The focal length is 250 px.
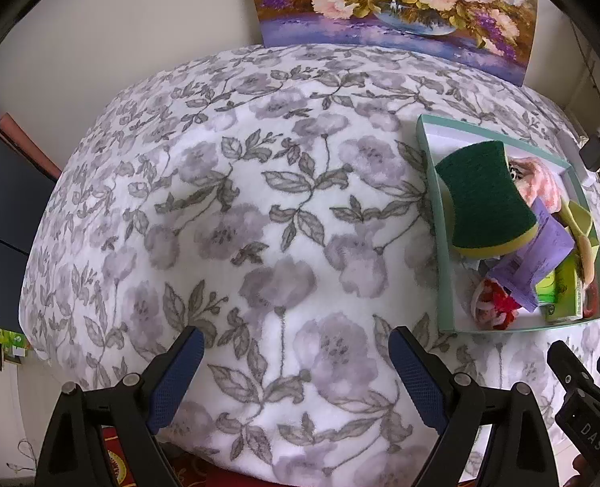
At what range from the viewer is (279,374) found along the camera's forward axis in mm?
179

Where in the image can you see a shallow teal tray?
(441,242)

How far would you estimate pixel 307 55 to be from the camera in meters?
0.36

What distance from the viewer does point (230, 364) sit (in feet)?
0.61

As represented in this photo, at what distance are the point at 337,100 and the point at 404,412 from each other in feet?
1.18

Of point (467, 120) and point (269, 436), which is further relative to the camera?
point (467, 120)

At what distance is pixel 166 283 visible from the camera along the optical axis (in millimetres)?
224

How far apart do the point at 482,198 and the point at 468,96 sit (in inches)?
10.95

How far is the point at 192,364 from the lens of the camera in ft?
0.30

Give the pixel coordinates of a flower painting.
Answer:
[396, 15]

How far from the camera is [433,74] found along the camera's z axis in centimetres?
30.8

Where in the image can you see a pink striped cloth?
(540, 183)

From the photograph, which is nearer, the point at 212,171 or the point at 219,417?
the point at 219,417

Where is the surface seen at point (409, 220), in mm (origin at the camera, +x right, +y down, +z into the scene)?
(103, -23, 216)

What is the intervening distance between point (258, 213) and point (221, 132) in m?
0.15

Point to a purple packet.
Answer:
(543, 250)

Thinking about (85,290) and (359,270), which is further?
(85,290)

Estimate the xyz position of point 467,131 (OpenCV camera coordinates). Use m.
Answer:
(0.205, -0.142, 0.229)

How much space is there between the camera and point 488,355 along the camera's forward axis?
156 millimetres

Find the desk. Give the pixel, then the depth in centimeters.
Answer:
(255, 210), 24.1 centimeters

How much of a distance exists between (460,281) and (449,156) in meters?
0.11

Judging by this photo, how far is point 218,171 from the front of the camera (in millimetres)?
269
